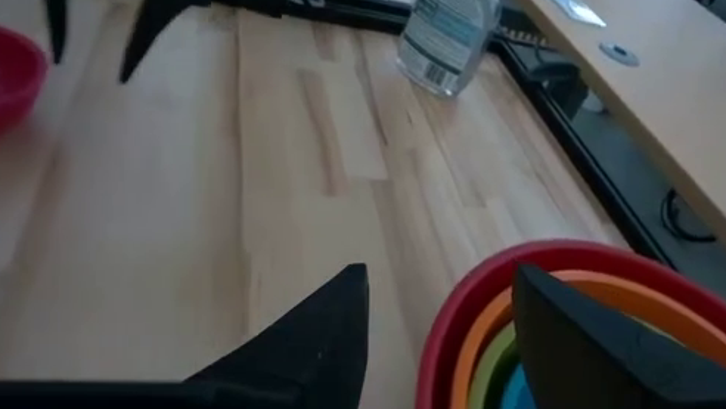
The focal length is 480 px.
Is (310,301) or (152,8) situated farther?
(152,8)

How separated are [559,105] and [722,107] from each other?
34.7 cm

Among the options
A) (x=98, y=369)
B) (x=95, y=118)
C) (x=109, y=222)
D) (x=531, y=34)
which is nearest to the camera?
(x=98, y=369)

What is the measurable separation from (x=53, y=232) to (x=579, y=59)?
0.72 metres

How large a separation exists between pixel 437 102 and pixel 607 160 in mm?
220

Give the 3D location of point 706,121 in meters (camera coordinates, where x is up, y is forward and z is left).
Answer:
(0.124, 0.686, -0.517)

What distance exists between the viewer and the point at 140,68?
47.3 cm

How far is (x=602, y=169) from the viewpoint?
546mm

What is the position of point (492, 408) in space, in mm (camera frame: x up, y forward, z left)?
(-96, 223, -61)

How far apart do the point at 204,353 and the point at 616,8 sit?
1077 millimetres

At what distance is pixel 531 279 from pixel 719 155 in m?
0.69

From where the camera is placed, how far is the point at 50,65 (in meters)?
0.44

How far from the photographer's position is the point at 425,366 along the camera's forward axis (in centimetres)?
20.2

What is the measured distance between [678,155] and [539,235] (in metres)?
0.28

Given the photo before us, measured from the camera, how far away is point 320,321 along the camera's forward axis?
7.6cm

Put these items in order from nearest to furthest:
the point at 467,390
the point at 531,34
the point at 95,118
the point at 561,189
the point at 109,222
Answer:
the point at 467,390
the point at 109,222
the point at 95,118
the point at 561,189
the point at 531,34

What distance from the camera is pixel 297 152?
1.460ft

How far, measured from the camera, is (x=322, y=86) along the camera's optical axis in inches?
21.12

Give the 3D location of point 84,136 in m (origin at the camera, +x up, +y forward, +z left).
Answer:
(0.054, 0.392, 0.221)

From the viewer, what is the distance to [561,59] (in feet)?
2.44

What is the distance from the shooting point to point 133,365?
0.28m

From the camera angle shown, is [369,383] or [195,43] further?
[195,43]

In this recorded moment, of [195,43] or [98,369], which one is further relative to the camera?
[195,43]
